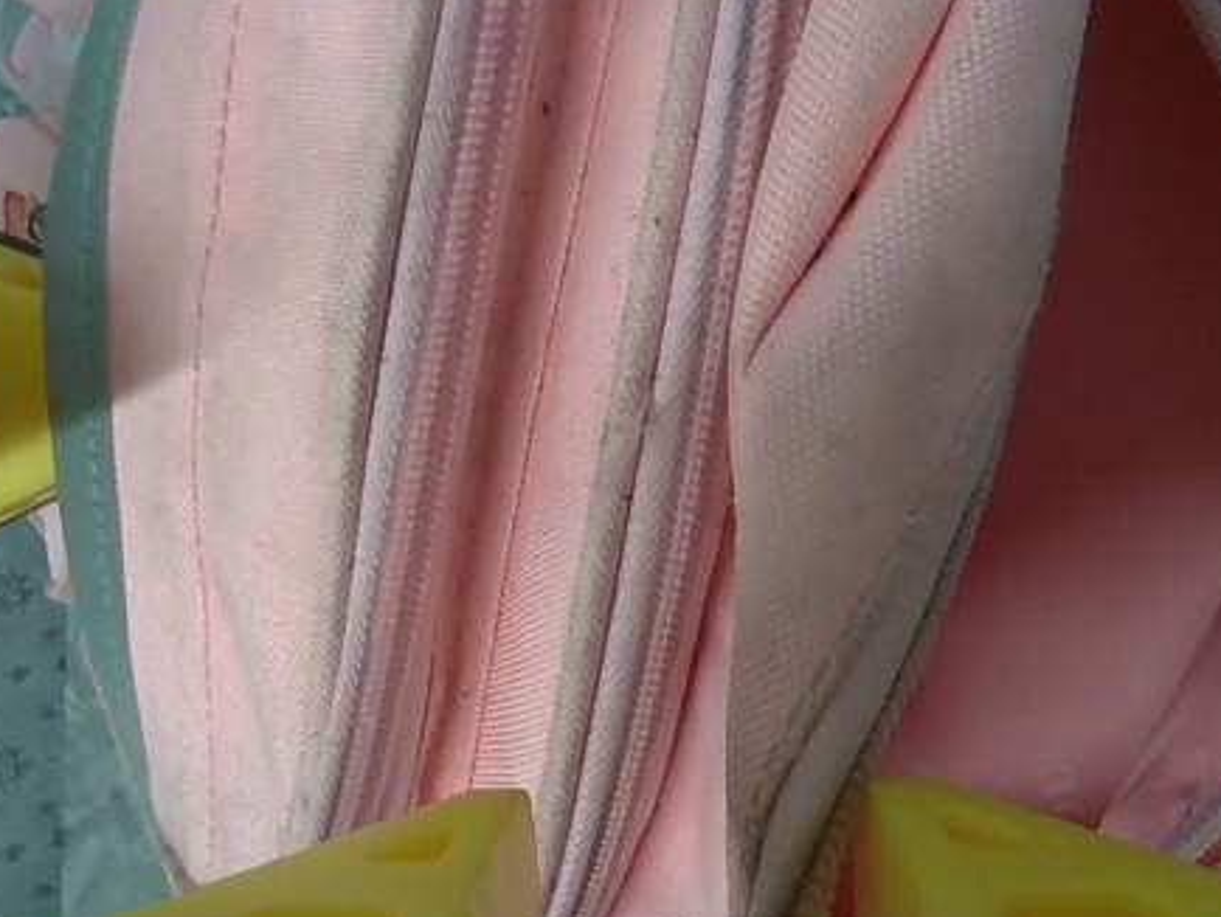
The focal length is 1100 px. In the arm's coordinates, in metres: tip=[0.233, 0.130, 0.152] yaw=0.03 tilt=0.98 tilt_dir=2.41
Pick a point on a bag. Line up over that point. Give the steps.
Bag: pixel (755, 274)
Spot straight below the gripper: (734, 825)
Error right in the picture ≈ 0.010 m
Error up in the picture ≈ 0.047 m
Picture right, in the arm's axes = (cos(yaw), sin(yaw)) = (cos(0.03), sin(0.03)) = (1.000, 0.030)
Picture up, in the arm's axes = (-sin(yaw), cos(yaw)) = (-0.030, 1.000)
Move = error right · picture right + error up · picture up = 0.010 · (1.000, 0.030) + 0.047 · (-0.030, 1.000) = (0.009, 0.047) m
New position = tip + move = (0.233, 0.130) + (0.009, 0.047) = (0.242, 0.177) m
Length of the move = √(0.009² + 0.047²) = 0.048 m
Lined up before the move (within 0.02 m)? 0.048 ≥ 0.02, so no
